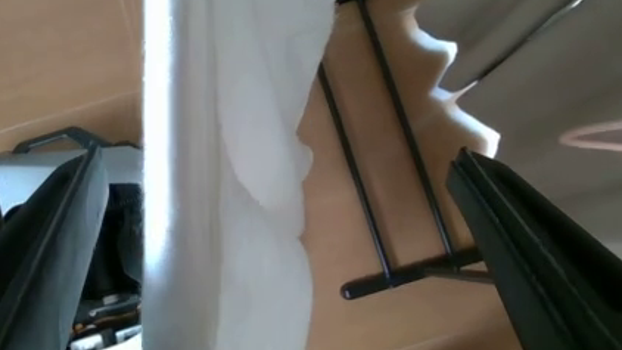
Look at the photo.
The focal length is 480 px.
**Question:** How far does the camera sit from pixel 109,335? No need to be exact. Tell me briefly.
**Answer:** From the viewpoint of this photo, pixel 109,335 is 90 cm away.

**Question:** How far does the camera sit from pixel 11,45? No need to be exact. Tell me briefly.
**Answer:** From the viewpoint of this photo, pixel 11,45 is 109 cm away.

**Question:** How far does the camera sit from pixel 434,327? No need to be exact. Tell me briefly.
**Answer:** From the viewpoint of this photo, pixel 434,327 is 117 cm away.

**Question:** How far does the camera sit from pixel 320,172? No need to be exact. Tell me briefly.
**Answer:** From the viewpoint of this photo, pixel 320,172 is 119 cm away.

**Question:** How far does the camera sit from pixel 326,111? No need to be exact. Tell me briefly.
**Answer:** From the viewpoint of this photo, pixel 326,111 is 120 cm away.

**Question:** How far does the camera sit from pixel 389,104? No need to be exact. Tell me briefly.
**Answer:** From the viewpoint of this photo, pixel 389,104 is 123 cm away.

